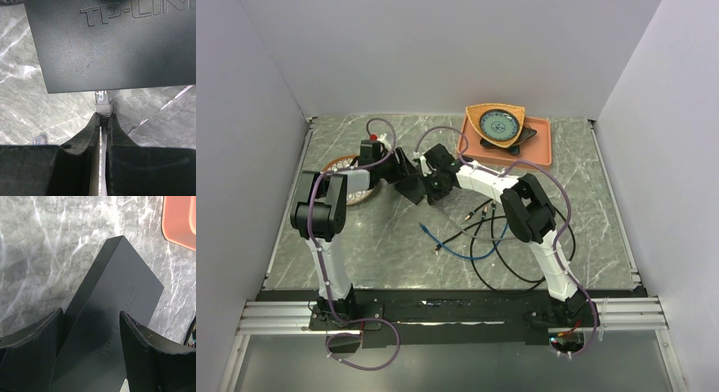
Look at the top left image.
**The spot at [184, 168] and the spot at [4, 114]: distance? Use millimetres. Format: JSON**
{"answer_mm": 207}

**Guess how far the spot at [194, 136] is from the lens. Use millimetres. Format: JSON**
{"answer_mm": 133}

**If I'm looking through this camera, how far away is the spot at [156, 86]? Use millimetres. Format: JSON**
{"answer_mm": 104}

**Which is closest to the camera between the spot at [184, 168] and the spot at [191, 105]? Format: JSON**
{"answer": "spot at [184, 168]"}

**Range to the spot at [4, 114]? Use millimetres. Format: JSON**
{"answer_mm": 195}

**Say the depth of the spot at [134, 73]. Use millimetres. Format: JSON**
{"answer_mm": 104}

